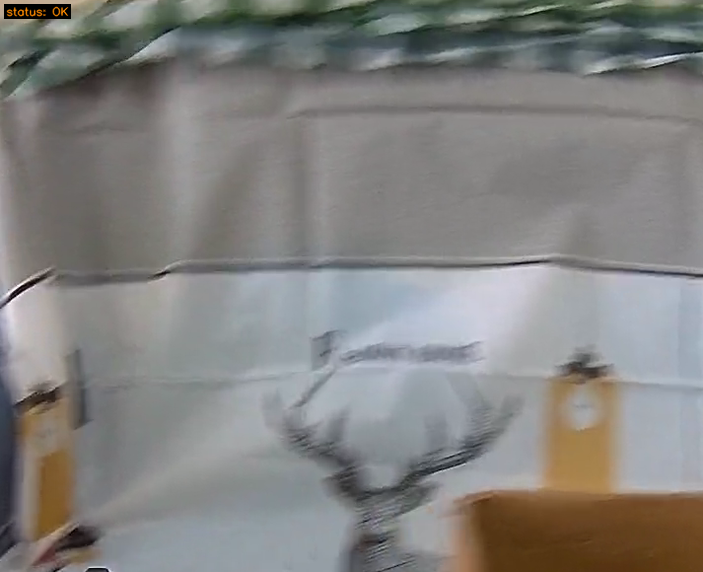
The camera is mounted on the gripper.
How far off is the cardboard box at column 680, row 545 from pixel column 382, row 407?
I get 26.6 cm.
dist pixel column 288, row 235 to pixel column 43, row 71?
Around 24.8 cm, point to point.
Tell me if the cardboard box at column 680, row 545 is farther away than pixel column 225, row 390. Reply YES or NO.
NO
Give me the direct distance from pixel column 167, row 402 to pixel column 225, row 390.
That's roughly 4.9 cm.
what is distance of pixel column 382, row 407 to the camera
Estimated at 54.8 cm.
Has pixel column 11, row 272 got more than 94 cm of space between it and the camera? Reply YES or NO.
NO
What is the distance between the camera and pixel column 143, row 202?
About 59.1 cm.
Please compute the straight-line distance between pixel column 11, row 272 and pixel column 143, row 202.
Just about 12.6 cm.
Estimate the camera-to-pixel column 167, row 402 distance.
Somewhere near 57.0 cm.
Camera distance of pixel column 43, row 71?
Approximately 56.6 cm.
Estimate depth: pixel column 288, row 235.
That's 58.9 cm.
